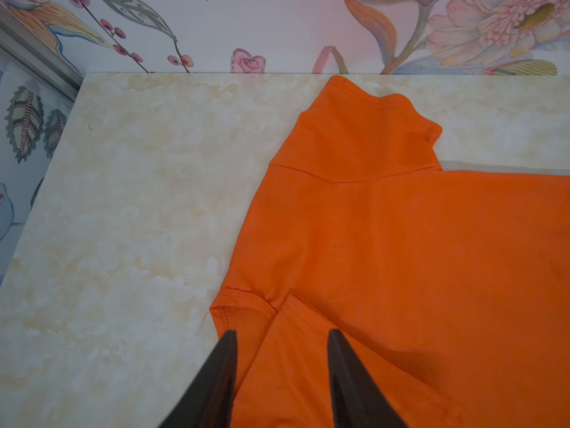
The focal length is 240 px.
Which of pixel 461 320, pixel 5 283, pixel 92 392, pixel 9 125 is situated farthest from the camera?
pixel 9 125

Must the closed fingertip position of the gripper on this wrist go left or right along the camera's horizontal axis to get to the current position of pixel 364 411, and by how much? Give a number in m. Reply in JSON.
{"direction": "right", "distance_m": 0.020}

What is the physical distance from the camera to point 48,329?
9.98 inches

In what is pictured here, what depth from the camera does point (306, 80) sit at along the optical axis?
29.2 centimetres

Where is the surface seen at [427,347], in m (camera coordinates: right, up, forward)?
(0.121, -0.106, 0.207)

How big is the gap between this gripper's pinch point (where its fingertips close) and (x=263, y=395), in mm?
153

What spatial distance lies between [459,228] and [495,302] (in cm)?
6.4

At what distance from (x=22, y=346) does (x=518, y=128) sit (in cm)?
55.7

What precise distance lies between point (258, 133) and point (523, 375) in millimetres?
317

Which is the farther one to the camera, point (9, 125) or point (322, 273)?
point (9, 125)

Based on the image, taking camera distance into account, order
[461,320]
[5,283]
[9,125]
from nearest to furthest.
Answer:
[461,320], [5,283], [9,125]

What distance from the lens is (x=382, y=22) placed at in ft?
0.734

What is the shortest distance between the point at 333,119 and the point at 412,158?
9.1cm

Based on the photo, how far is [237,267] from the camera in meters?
0.237

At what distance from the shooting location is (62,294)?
0.261 metres

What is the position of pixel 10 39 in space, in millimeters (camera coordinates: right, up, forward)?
(-322, 191, 273)

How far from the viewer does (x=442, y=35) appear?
0.228m

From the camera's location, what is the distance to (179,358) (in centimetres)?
23.1

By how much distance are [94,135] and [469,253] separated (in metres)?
0.450

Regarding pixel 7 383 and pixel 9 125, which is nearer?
pixel 7 383

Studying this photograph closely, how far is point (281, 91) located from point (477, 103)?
21.8 cm

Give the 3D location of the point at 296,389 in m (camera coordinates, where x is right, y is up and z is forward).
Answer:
(0.010, -0.141, 0.209)

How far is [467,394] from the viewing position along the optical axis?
19.5 centimetres

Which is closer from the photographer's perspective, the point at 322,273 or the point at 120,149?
the point at 322,273

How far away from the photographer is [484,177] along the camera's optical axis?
0.775 feet

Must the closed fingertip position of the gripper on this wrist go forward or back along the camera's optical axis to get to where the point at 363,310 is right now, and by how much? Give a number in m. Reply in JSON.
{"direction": "forward", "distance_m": 0.123}

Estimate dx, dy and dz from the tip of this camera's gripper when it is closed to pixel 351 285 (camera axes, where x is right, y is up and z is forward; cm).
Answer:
(6.3, -1.4, 13.0)
